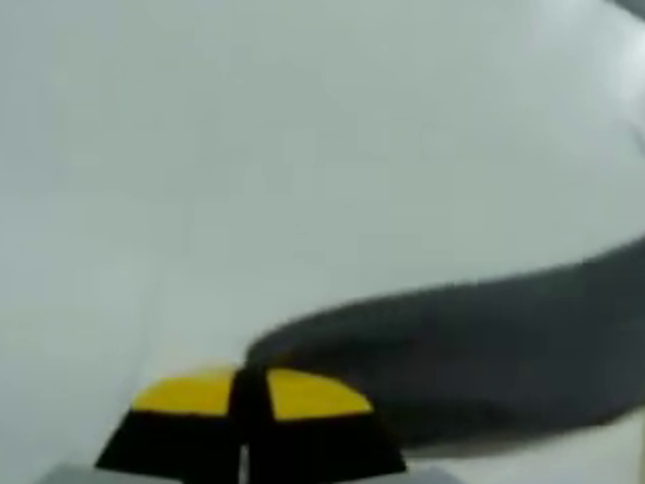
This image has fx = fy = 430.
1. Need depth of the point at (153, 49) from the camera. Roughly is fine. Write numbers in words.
two hundred seventy-five millimetres
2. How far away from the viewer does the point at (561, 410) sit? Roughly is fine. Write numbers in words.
one hundred sixty-nine millimetres
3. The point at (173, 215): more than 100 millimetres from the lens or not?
yes
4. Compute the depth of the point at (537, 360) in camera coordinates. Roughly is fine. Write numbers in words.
one hundred seventy-six millimetres
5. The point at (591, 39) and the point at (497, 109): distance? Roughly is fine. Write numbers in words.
three hundred ninety-three millimetres
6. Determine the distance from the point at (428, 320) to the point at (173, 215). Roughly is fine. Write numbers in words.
one hundred thirty-four millimetres
